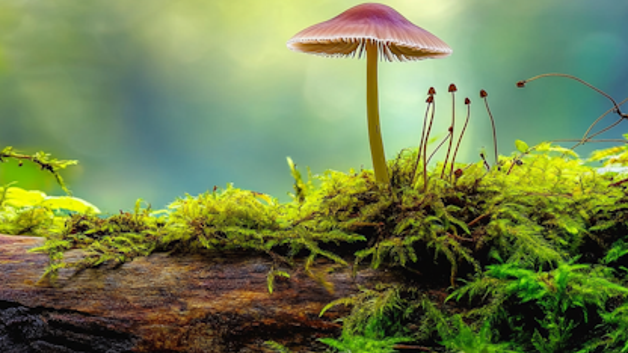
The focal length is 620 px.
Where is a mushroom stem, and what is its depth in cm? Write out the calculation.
Location: (375, 119)
Edge pixels: (369, 42), (381, 189)
Size in the image = √((381 − 369)² + (189 − 42)²) = 147 px
True size ≈ 5.1 cm
Depth = focal length × true size ÷ size in the image = 620 × 5.1 ÷ 147 = 21.5 cm
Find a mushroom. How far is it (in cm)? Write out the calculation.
Location: (372, 44)
Edge pixels: (360, 5), (388, 186)
Size in the image = √((388 − 360)² + (186 − 5)²) = 183 px
True size ≈ 6.3 cm
Depth = focal length × true size ÷ size in the image = 620 × 6.3 ÷ 183 = 21.3 cm
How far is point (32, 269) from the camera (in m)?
0.202
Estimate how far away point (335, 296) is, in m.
0.180
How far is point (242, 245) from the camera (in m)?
0.201
